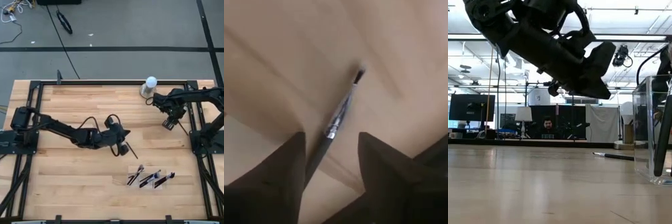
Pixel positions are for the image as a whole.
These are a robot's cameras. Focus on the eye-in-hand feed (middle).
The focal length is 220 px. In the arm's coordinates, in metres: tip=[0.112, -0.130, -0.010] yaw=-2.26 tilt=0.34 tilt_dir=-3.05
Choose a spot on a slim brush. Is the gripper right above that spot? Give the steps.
Slim brush: at (336, 119)
Going straight down, the gripper lands at: (327, 127)
Gap right in the picture ≈ 0.005 m
Gap up in the picture ≈ 0.004 m
Picture right, in the arm's axes = (cos(yaw), sin(yaw)) = (cos(-2.26), sin(-2.26)) = (-0.636, -0.772)
Picture up, in the arm's axes = (-sin(yaw), cos(yaw)) = (0.772, -0.636)
Move = gap right × picture right + gap up × picture up = 0.005 × (-0.636, -0.772) + 0.004 × (0.772, -0.636) = (0.000, -0.006) m
Target = tip + move = (0.112, -0.130) + (0.000, -0.006) = (0.112, -0.136) m
Length of the move = √(0.000² + (-0.006)²) = 0.006 m
Lined up (within 0.02 m)? 0.006 < 0.02, so yes
